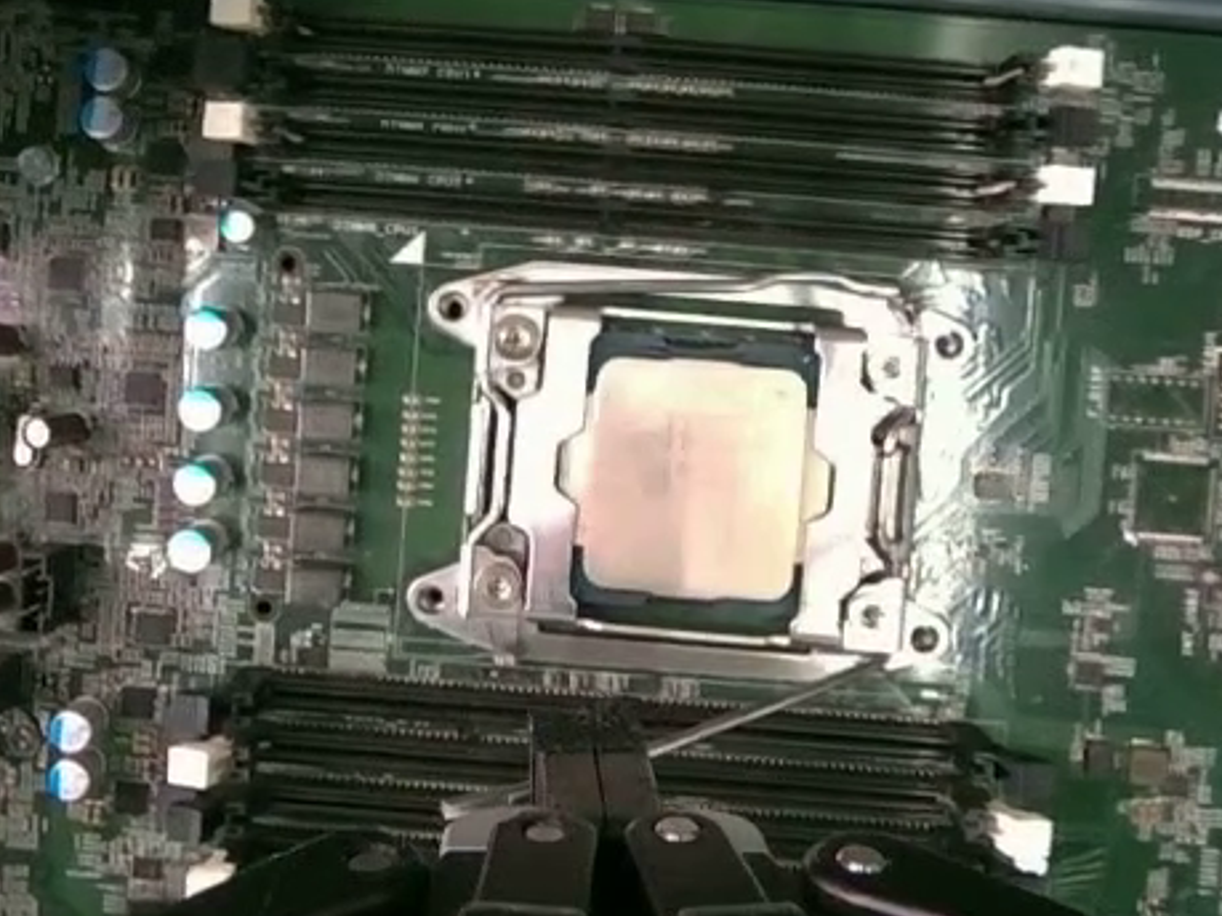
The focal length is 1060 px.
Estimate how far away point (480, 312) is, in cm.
19.8
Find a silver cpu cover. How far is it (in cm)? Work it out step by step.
Location: (704, 480)
Edge pixels: (470, 462), (911, 482)
Apparent size = sqrt((911 - 470)^2 + (482 - 462)^2) = 441 px
True size: about 8.2 cm
Depth = focal length * true size / apparent size = 1060 * 8.2 / 441 = 19.7 cm
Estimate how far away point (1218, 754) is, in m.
0.200
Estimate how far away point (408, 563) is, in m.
0.201
